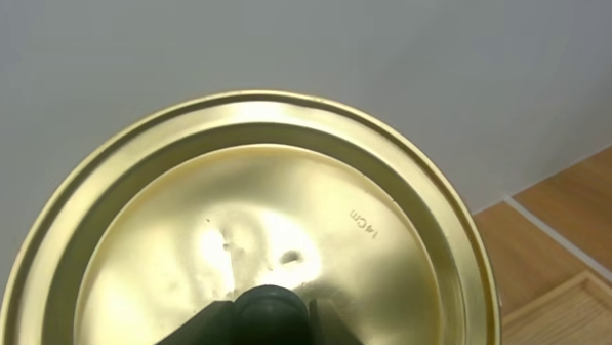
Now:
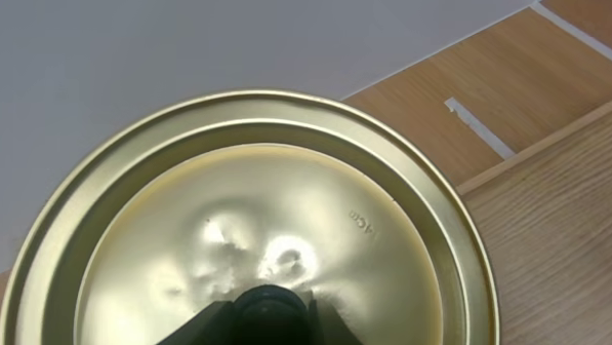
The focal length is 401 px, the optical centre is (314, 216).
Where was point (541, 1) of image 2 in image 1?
[513, 196]
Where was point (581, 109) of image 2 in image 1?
[542, 287]
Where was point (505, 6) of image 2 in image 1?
[484, 202]
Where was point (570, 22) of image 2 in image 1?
[534, 214]
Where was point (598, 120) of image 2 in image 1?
[551, 300]
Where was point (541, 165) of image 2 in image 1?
[510, 334]
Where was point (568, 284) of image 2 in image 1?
out of view
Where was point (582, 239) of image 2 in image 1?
out of view
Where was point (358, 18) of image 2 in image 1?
hidden
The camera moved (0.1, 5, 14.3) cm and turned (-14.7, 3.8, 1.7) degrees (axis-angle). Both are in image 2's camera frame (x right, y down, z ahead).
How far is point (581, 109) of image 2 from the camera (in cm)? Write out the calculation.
Same point in image 1: (542, 287)
Lens distortion: small
With the camera's turn undone = (542, 287) rotated by (14.7, -3.8, -1.7) degrees = (506, 177)
Shift in x = 506 − 581 = -75 px
Pixels from centre = 506 − 314 = 192 px
Depth = (focal length × move right − pixels from centre × move ahead) / shift = (401 × 0.1 − 192 × 14.3) / (-75) = (40.1 − 2745.6) / (-75) = -2705.5 / (-75) = 36.1 cm
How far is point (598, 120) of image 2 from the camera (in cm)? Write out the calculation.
Same point in image 1: (551, 300)
Lens distortion: small
With the camera's turn undone = (551, 300) rotated by (14.7, -3.8, -1.7) degrees = (513, 188)
Shift in x = 513 − 598 = -85 px
Pixels from centre = 513 − 314 = 199 px
Depth = (focal length × move right − pixels from centre × move ahead) / shift = (401 × 0.1 − 199 × 14.3) / (-85) = (40.1 − 2845.7) / (-85) = -2805.6 / (-85) = 33.0 cm
